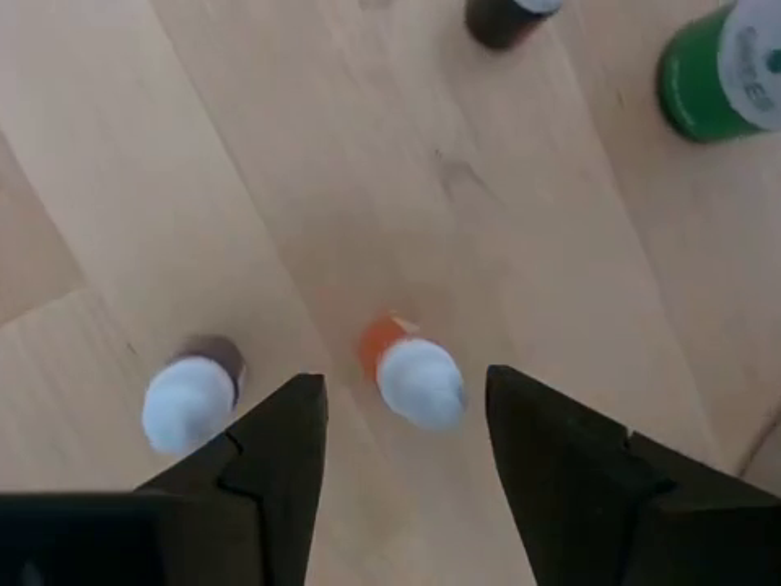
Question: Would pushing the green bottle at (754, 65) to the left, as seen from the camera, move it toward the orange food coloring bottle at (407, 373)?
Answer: yes

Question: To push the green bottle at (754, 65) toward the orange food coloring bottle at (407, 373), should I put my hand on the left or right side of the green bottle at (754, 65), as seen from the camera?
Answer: right

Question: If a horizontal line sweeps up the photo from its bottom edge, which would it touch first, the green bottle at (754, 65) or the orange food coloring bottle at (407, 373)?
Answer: the orange food coloring bottle

